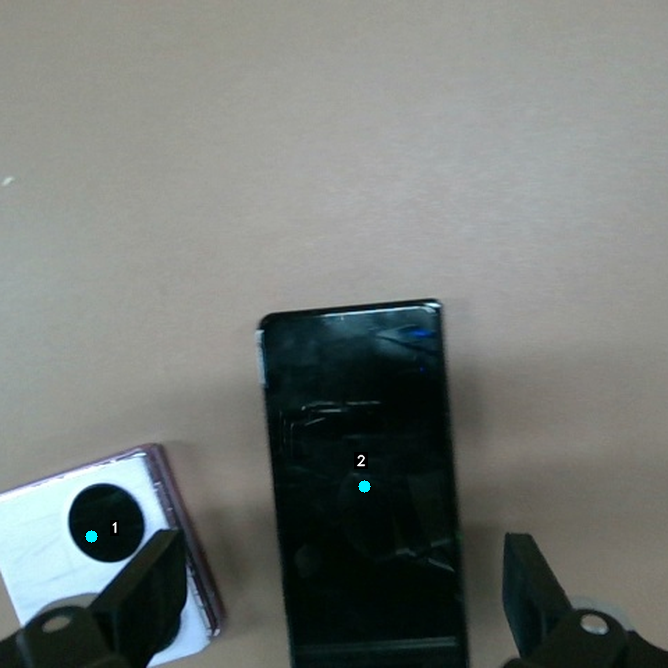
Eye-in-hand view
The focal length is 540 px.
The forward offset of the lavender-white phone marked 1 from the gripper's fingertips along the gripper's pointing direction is 4.5 cm.
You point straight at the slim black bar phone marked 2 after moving 0.4 cm right and 0.3 cm up.
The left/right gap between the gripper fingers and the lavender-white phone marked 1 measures 10.4 cm left.
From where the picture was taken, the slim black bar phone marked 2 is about 20.6 cm away.
